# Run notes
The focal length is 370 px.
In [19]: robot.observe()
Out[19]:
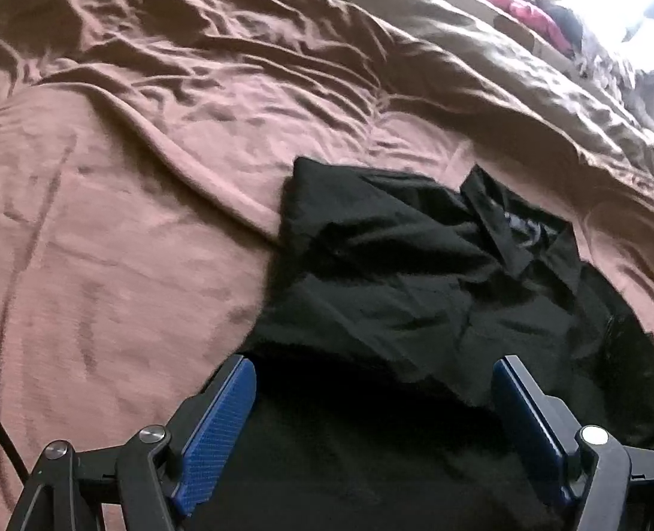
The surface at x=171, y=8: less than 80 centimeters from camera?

Yes.

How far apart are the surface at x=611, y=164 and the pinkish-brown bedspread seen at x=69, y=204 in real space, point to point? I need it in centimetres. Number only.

96.7

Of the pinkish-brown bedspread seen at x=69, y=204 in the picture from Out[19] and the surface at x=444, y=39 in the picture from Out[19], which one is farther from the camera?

surface at x=444, y=39 in the picture from Out[19]

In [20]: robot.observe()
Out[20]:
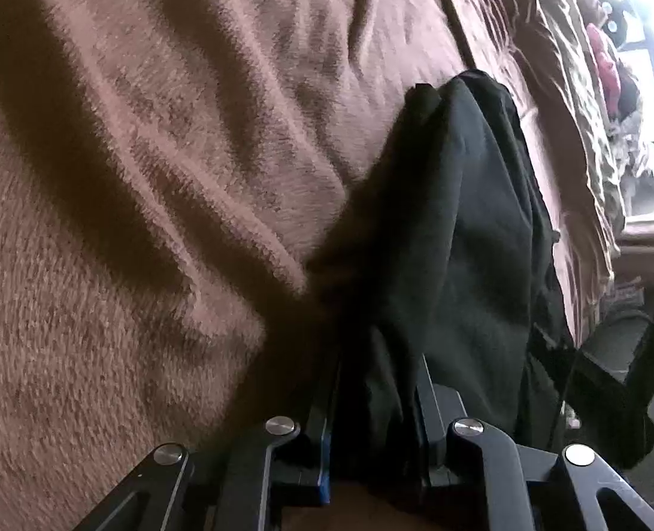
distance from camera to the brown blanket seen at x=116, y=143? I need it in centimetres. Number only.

9.1

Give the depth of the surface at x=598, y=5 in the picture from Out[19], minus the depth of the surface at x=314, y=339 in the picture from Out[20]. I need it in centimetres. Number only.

104.2

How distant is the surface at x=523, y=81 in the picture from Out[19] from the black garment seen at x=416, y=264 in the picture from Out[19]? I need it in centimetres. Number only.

68.0

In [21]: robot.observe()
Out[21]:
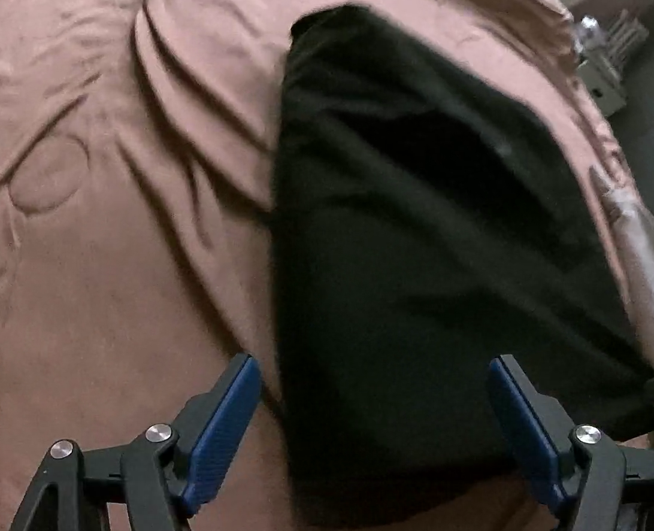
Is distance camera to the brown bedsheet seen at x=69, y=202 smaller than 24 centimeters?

Yes.

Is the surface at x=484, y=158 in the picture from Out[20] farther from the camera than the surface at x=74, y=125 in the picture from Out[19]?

No.

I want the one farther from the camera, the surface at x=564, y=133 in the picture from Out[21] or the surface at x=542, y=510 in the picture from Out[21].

surface at x=564, y=133 in the picture from Out[21]

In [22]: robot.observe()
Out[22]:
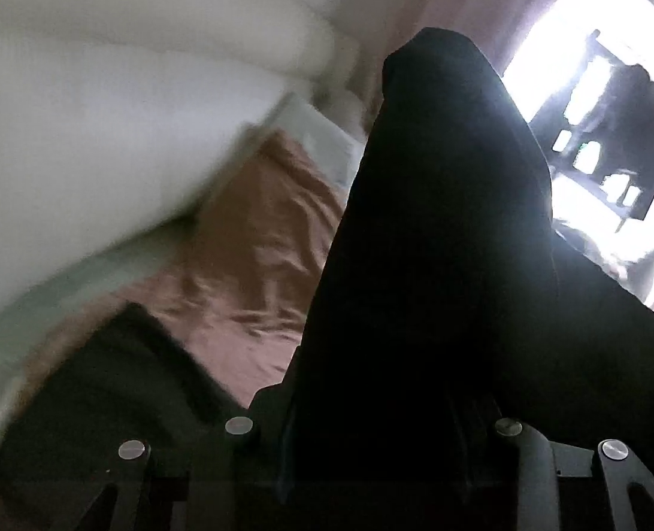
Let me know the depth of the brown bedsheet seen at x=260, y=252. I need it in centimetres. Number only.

76.4

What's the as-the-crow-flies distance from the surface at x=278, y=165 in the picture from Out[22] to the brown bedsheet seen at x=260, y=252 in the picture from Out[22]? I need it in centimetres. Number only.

25.4

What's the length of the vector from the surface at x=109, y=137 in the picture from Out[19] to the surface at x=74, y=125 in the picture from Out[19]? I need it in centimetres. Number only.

4.5

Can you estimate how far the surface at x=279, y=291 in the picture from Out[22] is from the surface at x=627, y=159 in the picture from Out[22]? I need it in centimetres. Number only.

221.6

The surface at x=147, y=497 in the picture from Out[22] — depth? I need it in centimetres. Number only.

5.7

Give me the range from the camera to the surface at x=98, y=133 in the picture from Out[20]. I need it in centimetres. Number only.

8.7

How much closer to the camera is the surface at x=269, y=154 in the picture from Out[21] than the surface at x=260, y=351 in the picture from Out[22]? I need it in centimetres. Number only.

38.9

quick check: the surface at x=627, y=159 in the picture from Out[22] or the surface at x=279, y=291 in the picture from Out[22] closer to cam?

surface at x=279, y=291 in the picture from Out[22]

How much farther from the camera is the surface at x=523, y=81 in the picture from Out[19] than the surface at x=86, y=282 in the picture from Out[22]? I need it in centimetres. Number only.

13.6

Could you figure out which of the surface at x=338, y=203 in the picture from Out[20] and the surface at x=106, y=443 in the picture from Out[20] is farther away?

surface at x=338, y=203 in the picture from Out[20]

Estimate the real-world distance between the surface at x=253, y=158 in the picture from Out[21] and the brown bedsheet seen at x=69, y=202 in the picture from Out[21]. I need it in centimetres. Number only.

12.1

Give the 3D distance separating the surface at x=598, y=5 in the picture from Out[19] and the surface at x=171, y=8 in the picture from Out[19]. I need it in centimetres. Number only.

211.4

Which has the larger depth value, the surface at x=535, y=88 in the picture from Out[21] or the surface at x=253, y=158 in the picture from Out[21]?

surface at x=535, y=88 in the picture from Out[21]

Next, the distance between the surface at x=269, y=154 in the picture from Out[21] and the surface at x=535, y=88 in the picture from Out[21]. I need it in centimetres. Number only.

50.4

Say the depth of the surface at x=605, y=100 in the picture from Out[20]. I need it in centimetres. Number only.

121.9

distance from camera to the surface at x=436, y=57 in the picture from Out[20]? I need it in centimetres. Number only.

27.6

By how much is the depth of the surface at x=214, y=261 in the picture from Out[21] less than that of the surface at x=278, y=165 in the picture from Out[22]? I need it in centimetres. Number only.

69.6

